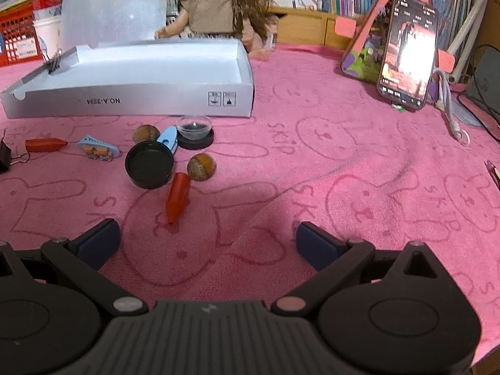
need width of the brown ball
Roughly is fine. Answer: ~2 centimeters
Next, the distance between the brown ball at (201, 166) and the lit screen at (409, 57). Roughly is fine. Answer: ~34 centimeters
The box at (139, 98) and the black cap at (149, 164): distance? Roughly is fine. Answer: ~10 centimeters
